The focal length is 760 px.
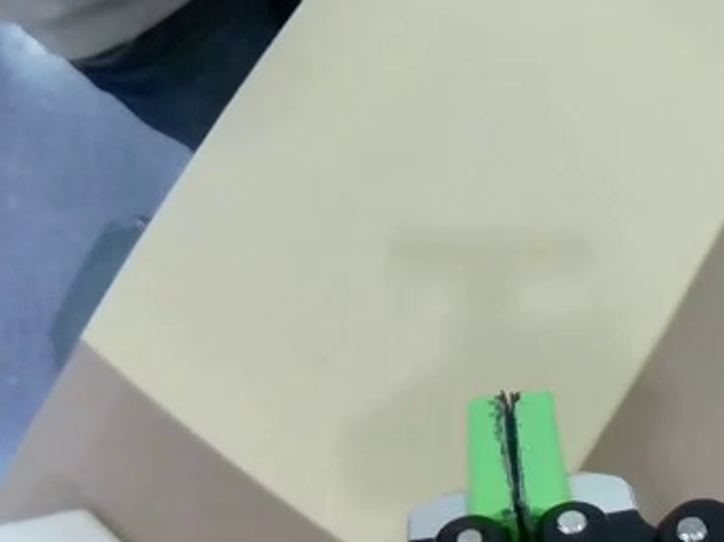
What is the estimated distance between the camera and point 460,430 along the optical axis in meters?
0.303

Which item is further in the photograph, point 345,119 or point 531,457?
point 345,119

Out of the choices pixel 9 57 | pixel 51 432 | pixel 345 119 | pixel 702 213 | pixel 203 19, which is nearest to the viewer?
pixel 702 213

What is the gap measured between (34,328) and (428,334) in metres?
1.446

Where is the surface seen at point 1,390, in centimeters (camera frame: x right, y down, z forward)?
(-80.9, 27.8, 155.6)

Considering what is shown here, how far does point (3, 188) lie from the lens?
1.596 metres

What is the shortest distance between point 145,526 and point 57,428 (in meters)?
0.086

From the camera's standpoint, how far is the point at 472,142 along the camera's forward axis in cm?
31.4

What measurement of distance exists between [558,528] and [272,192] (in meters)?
0.246

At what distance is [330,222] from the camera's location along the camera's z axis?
322mm

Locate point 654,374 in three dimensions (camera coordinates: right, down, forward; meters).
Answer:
(0.162, 0.061, 0.402)

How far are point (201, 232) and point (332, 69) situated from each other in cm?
9.3

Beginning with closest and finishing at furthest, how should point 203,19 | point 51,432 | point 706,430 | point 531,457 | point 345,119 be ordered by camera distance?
point 531,457
point 345,119
point 706,430
point 51,432
point 203,19

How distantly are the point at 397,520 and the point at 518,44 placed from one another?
209 millimetres

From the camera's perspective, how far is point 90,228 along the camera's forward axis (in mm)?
1534

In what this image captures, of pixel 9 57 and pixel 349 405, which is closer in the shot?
pixel 349 405

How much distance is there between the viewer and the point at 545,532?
102 millimetres

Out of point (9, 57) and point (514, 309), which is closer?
point (514, 309)

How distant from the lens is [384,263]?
31.6 cm

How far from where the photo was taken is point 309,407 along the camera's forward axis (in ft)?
1.031

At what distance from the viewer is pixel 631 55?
1.001 feet

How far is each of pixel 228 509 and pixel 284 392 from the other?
0.163m

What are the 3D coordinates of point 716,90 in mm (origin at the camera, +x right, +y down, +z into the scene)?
(153, -77, 297)
